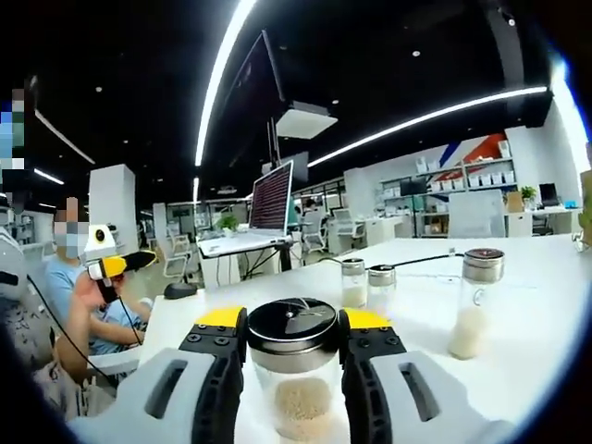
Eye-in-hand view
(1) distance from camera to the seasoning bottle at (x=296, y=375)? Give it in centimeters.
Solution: approx. 7.7 cm
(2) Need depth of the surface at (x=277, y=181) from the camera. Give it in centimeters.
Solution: approx. 67.8 cm
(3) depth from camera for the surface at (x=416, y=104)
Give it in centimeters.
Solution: approx. 276.6 cm
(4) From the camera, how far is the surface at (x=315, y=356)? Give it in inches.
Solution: approx. 3.1 in
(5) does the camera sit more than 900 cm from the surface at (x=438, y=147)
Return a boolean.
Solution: false
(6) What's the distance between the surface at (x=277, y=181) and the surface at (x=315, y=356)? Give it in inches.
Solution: approx. 25.1 in
